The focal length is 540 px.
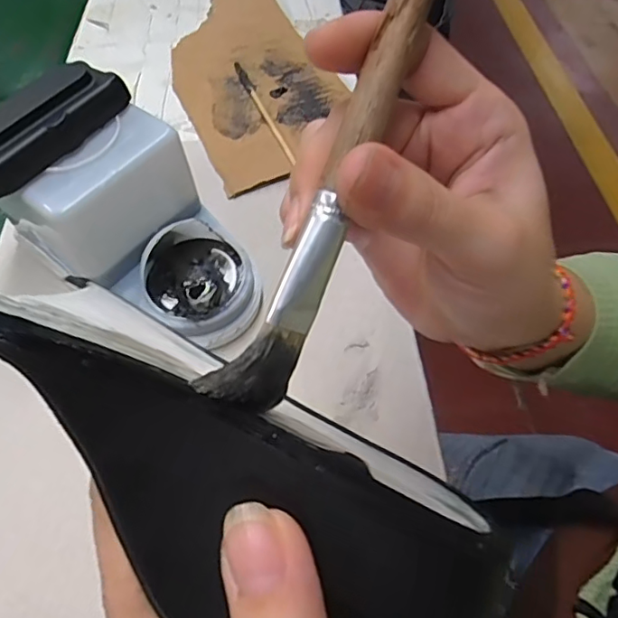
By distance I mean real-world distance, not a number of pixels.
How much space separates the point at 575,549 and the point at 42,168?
1.344ft

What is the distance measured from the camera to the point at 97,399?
124mm

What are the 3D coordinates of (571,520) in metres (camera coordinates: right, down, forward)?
(0.176, 0.138, 0.383)

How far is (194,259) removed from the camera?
1.221 ft

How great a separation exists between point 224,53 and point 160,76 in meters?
0.069

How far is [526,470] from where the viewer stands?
47.9 centimetres

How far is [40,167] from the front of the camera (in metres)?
0.309

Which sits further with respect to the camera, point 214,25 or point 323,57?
point 214,25

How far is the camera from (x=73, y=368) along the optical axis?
12.0 cm

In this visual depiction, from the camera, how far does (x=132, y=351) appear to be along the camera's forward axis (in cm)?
13.6

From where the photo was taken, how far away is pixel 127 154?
0.314 metres

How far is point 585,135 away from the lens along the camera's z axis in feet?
5.330

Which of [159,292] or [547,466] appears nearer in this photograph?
[159,292]

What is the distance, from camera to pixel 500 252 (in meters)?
0.149

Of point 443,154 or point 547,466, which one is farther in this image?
point 547,466

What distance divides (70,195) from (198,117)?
0.208 meters

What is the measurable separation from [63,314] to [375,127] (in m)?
0.090

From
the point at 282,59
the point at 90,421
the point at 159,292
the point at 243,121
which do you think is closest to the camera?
the point at 90,421

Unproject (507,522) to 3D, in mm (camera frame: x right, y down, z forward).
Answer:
(147, 153, 424)

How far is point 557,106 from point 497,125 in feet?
6.042

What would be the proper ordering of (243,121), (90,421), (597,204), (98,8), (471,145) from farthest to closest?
(597,204), (98,8), (243,121), (471,145), (90,421)

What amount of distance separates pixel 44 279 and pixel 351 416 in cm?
23.4

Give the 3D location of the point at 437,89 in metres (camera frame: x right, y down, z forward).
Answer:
(0.040, -0.068, 0.157)
